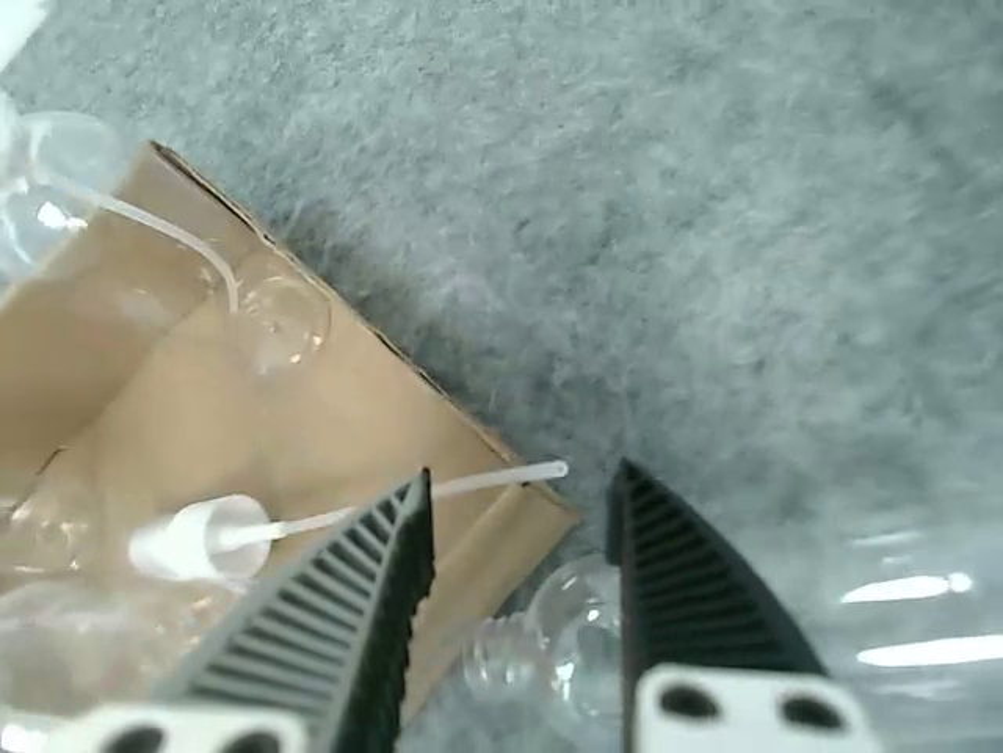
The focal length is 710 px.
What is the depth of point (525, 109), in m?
0.209
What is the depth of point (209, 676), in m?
0.081
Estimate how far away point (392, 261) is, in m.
0.211
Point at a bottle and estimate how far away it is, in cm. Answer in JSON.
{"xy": [552, 651], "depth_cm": 17.5}
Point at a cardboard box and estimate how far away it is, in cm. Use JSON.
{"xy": [141, 414], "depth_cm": 22.8}
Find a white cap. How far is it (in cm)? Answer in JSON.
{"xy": [176, 548], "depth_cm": 19.5}
